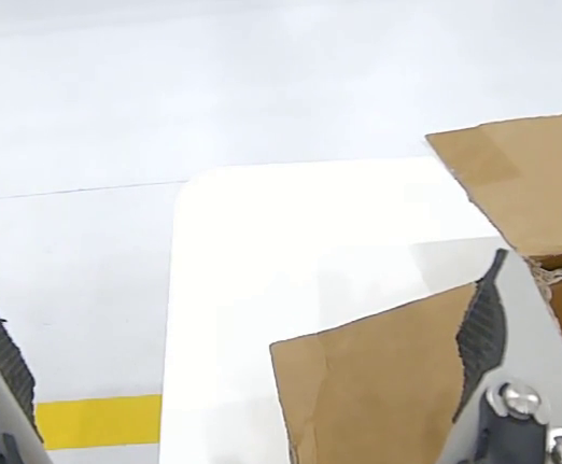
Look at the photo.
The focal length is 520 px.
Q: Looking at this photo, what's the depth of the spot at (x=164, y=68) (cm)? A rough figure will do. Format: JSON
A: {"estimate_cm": 171}
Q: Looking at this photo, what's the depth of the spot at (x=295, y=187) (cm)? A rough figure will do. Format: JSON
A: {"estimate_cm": 47}
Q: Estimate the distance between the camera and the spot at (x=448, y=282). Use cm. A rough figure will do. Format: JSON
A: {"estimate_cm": 41}
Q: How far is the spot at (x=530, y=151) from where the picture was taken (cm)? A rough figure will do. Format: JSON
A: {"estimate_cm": 29}
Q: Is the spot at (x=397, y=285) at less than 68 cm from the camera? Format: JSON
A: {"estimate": true}
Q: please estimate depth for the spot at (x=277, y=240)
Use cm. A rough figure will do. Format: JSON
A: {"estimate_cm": 43}
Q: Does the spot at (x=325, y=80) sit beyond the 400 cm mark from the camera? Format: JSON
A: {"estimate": false}
